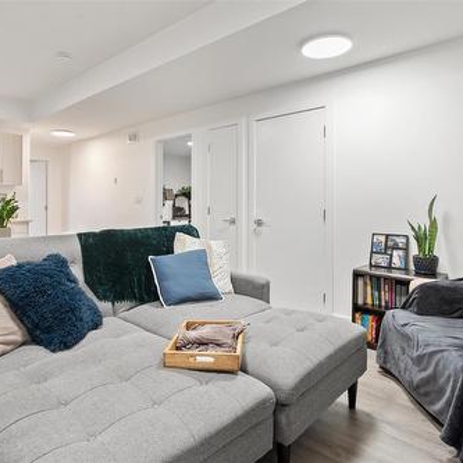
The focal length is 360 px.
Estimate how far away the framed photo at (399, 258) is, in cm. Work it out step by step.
Edges: (399, 249), (399, 269)
Real size ≈ 16.3 cm
Size in pixels = 269 - 249 = 20 px
Depth = focal length * real size / size in pixels = 360 * 16.3 / 20 = 293.4 cm
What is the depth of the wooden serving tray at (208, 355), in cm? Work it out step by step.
Edges: (163, 351), (242, 355)
Real size ≈ 30.1 cm
Size in pixels = sqrt((242 - 163)^2 + (355 - 351)^2) = 79 px
Depth = focal length * real size / size in pixels = 360 * 30.1 / 79 = 137.2 cm
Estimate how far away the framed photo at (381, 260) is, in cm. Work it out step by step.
Edges: (369, 260), (390, 260)
Real size ≈ 17.1 cm
Size in pixels = 390 - 369 = 21 px
Depth = focal length * real size / size in pixels = 360 * 17.1 / 21 = 293.1 cm
